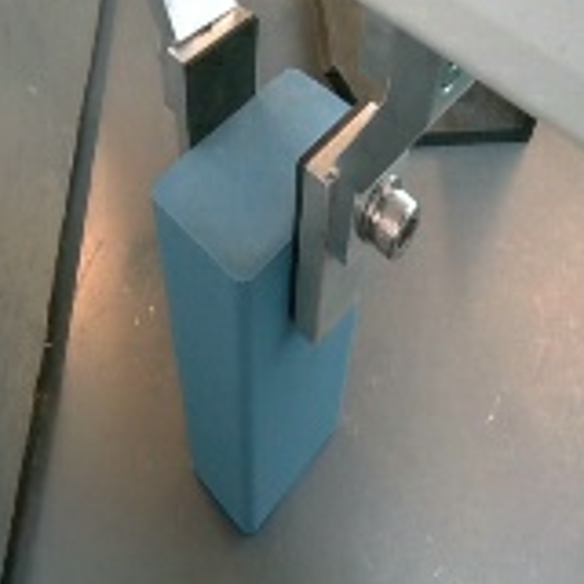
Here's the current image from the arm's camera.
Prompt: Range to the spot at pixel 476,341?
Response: 23.9 cm.

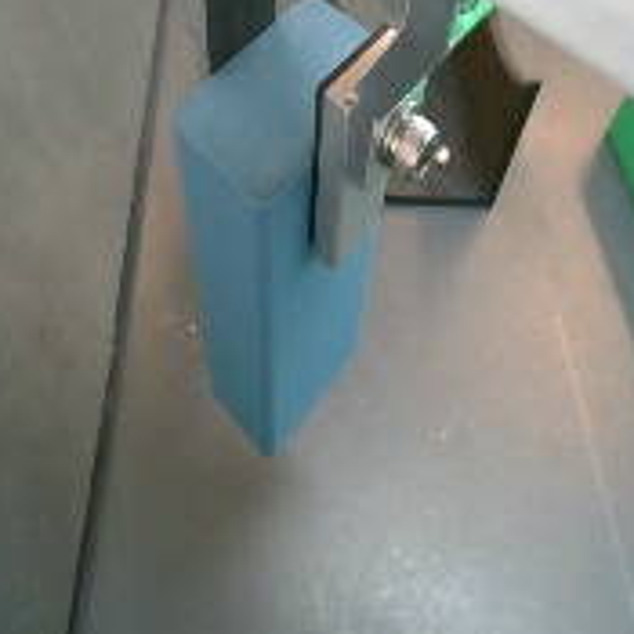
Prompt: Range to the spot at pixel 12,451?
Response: 23.1 cm.

